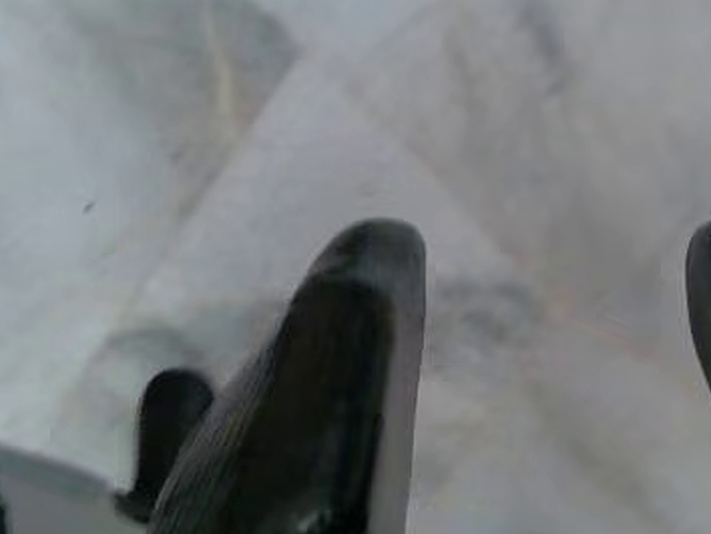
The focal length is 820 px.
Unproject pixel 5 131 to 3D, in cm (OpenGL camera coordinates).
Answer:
(-33.7, 13.2, -81.1)

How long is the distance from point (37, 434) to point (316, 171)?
12.95 inches

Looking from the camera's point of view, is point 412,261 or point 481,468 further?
point 481,468

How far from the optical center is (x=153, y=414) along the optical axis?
670 mm

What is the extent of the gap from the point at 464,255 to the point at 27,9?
516 millimetres

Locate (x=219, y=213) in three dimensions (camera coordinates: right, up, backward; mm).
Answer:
(-122, 49, -747)

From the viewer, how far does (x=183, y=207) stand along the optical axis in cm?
75.5

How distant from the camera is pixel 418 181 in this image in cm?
72.2

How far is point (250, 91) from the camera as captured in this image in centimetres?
76.9

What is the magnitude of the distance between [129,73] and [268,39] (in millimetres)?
139

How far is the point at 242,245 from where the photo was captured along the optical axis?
2.420 ft

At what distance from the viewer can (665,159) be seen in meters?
0.691

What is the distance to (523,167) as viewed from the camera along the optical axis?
2.326 feet

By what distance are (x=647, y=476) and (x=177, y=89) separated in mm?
543

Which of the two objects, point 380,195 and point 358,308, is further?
point 380,195

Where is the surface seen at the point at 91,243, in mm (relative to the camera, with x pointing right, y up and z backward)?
(-239, 22, -764)

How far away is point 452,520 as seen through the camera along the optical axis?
66.3 cm

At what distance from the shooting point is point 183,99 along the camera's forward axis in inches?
30.69

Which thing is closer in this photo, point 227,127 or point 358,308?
point 358,308

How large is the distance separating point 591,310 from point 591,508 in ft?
0.520

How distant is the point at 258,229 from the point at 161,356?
5.37 inches
